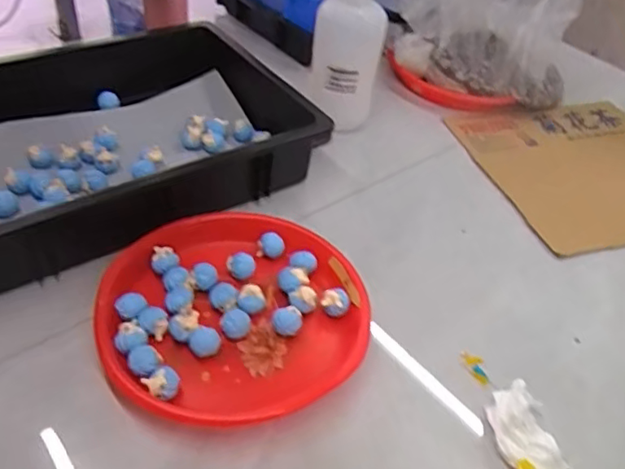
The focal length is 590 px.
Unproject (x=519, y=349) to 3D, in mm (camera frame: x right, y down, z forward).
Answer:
(210, 117, 597)

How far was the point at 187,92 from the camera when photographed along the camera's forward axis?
80.6 cm

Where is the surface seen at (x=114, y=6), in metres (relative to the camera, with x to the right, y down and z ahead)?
(-0.302, -0.346, 0.897)

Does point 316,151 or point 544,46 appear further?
point 544,46

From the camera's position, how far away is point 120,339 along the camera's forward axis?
525mm

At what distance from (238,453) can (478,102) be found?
661 millimetres

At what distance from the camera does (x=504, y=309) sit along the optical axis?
2.088ft

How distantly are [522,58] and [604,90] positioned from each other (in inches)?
8.11

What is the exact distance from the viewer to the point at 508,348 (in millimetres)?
597

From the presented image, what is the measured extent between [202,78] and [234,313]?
1.267ft

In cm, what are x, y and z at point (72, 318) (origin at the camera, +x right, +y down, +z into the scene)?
(-22.9, 8.0, 56.2)

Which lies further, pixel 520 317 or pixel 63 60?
pixel 63 60

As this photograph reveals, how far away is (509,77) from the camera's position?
36.17 inches

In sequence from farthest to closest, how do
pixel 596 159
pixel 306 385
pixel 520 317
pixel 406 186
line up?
pixel 596 159
pixel 406 186
pixel 520 317
pixel 306 385

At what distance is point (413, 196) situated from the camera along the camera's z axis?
762 mm

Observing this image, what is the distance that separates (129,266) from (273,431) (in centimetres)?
22.5

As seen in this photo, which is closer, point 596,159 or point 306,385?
point 306,385

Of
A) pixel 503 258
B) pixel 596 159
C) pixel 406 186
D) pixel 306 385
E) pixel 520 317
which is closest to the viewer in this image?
pixel 306 385

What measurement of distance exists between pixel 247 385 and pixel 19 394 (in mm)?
198

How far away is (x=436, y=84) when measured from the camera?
0.939 m

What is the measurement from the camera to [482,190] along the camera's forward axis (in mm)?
786

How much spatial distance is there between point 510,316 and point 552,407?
0.109 m

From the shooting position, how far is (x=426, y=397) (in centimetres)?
52.9
